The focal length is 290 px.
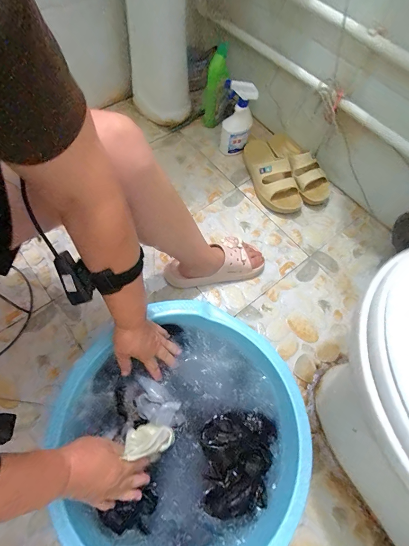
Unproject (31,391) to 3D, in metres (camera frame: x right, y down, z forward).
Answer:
(-0.359, 0.246, 0.604)

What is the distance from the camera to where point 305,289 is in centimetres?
76.1

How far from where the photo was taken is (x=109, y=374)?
511 mm

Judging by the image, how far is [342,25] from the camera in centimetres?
64.1

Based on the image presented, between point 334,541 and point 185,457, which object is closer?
point 185,457

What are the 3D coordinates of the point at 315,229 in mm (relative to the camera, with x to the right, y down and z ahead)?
(320, -124, 835)

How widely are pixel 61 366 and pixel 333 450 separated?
598 mm

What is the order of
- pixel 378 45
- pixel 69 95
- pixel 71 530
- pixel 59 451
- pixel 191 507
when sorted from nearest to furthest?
pixel 69 95 → pixel 59 451 → pixel 71 530 → pixel 191 507 → pixel 378 45

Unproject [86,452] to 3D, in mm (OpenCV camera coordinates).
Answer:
(-147, 222, 362)

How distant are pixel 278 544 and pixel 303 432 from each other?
150mm

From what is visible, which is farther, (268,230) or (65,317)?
(268,230)

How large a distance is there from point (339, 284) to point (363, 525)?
0.499m

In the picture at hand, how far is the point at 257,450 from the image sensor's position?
1.632ft

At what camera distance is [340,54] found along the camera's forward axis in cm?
69.3

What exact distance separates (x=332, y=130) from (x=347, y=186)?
0.574 feet

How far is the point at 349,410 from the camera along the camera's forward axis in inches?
23.68

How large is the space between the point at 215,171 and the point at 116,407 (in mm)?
715

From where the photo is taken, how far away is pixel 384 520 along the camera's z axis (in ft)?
1.766

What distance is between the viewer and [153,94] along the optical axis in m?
0.948

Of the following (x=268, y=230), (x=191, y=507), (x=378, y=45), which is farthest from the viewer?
(x=268, y=230)

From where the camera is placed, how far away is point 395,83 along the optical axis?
2.098 feet

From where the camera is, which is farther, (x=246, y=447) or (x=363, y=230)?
(x=363, y=230)

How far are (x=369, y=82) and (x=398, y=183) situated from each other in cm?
25.1
